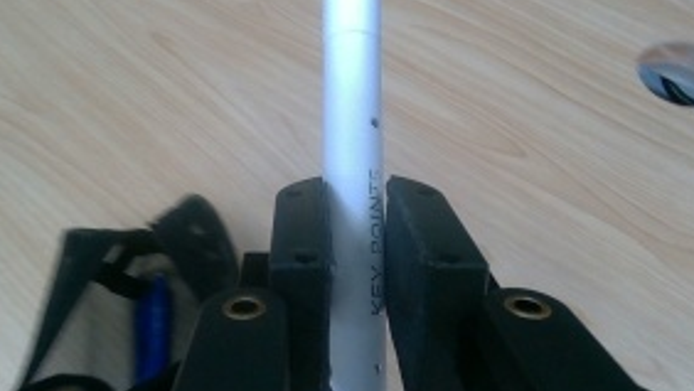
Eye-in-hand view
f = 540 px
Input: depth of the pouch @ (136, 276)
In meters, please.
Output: It's 0.259 m away.
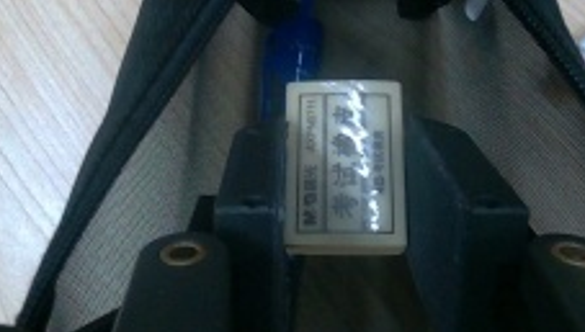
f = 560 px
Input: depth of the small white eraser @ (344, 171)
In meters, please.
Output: It's 0.103 m away.
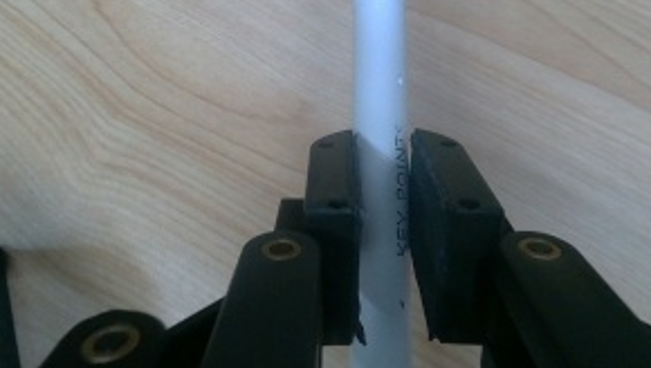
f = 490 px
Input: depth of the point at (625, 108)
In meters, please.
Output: It's 0.139 m away.
